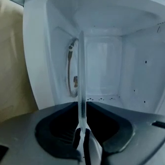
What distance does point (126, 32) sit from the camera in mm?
222

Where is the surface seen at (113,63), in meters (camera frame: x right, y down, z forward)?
(0.151, -0.088, 0.343)

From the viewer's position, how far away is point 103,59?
1.101 feet

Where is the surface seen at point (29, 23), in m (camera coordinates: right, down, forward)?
(-0.049, -0.050, 0.046)

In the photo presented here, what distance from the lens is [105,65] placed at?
0.348 meters

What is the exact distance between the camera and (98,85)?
398mm

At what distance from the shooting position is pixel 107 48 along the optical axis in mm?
311

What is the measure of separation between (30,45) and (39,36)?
0.013 meters

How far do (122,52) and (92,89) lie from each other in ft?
0.793

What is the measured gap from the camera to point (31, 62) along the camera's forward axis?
6.3cm

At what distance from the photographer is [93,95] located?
424mm

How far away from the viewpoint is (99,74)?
37.1 centimetres

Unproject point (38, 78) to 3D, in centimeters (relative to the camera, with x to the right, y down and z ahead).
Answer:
(-4.5, -0.3, 7.0)

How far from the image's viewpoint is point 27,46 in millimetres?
55

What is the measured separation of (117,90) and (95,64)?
19.6 cm

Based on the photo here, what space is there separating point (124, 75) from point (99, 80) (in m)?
0.130
